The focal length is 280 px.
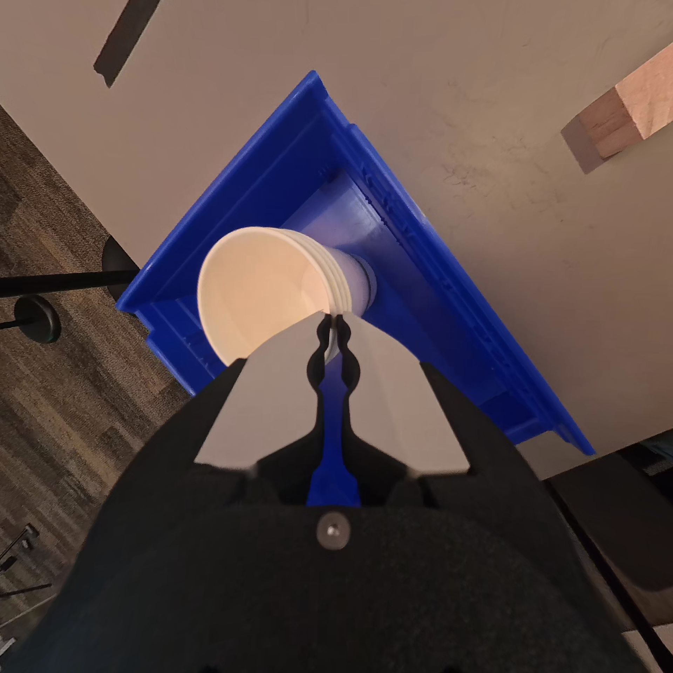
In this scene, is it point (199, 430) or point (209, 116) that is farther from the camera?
point (209, 116)

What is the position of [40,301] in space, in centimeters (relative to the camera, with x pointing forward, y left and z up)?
(132.3, 138.8, 16.3)

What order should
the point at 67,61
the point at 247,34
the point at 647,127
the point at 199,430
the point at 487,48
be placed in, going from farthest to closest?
the point at 67,61
the point at 247,34
the point at 487,48
the point at 647,127
the point at 199,430

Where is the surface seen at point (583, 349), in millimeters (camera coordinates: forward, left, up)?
(253, -222, -12)

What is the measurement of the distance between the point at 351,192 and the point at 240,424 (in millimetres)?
242

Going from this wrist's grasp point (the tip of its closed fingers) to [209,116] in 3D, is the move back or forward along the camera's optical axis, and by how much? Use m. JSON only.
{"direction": "forward", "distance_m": 0.122}

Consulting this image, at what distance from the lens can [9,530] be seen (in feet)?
6.521

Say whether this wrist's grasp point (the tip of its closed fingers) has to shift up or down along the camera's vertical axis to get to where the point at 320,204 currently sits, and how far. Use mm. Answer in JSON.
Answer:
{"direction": "up", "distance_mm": 113}

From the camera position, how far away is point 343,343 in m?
0.120

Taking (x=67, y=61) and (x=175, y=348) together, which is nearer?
(x=175, y=348)

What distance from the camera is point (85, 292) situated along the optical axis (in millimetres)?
1290

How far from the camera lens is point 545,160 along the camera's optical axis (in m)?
0.223

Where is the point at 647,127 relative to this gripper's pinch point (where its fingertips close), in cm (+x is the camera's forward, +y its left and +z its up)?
(3.3, -19.5, 12.1)

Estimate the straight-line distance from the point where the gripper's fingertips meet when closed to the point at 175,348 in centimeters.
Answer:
16.4

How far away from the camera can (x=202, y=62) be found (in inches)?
10.00

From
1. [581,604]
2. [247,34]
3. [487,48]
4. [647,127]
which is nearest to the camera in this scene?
[581,604]

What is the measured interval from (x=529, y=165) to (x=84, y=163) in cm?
43.6

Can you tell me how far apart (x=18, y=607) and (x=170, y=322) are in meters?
3.786

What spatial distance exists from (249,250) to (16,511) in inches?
118.34

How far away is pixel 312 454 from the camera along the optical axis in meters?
0.071

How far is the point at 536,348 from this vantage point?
26.1 cm

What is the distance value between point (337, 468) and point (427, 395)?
0.261 m

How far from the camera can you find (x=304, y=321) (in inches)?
4.56

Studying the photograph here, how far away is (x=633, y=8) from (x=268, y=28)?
0.868 ft

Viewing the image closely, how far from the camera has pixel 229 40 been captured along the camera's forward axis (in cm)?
24.5

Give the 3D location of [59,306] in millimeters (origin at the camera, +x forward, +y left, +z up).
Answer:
(1344, 1317, 144)

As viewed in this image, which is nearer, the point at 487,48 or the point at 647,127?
the point at 647,127
